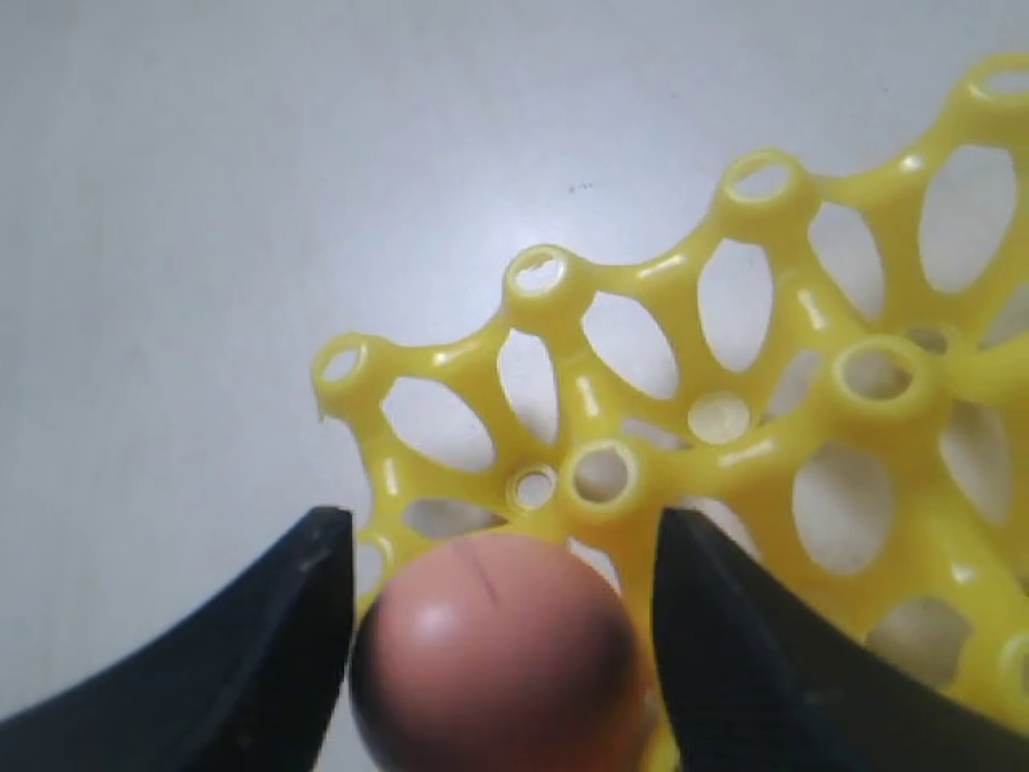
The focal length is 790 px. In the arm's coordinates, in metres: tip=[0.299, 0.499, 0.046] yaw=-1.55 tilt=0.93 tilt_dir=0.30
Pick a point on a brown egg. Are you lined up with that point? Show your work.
Brown egg: pixel (491, 652)
Spot straight below the gripper: (508, 563)
Offset right in the image ~ 0.004 m
Offset up in the image ~ -0.015 m
Image right, in the arm's axes = (cos(yaw), sin(yaw)) = (cos(-1.55), sin(-1.55)) = (0.021, -1.000)
Image up, in the arm's axes = (-sin(yaw), cos(yaw)) = (1.000, 0.021)
Move = offset right * image right + offset up * image up = 0.004 * (0.021, -1.000) + (-0.015) * (1.000, 0.021) = (-0.015, -0.004) m
Goal = tip + move = (0.299, 0.499) + (-0.015, -0.004) = (0.284, 0.495) m
Distance to move = sqrt((-0.015)**2 + (-0.004)**2) = 0.016 m
Lined up (within 0.02 m)? 0.016 < 0.02, so yes
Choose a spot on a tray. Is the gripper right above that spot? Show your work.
Tray: pixel (804, 436)
Spot straight below the gripper: (508, 563)
Offset right in the image ~ 0.047 m
Offset up in the image ~ 0.026 m
Image right, in the arm's axes = (cos(yaw), sin(yaw)) = (cos(-1.55), sin(-1.55)) = (0.021, -1.000)
Image up, in the arm's axes = (-sin(yaw), cos(yaw)) = (1.000, 0.021)
Move = offset right * image right + offset up * image up = 0.047 * (0.021, -1.000) + 0.026 * (1.000, 0.021) = (0.027, -0.046) m
Goal = tip + move = (0.299, 0.499) + (0.027, -0.046) = (0.326, 0.453) m
Distance to move = sqrt(0.027**2 + (-0.046)**2) = 0.053 m
Lined up (within 0.02 m)? 0.053 >= 0.02, so no
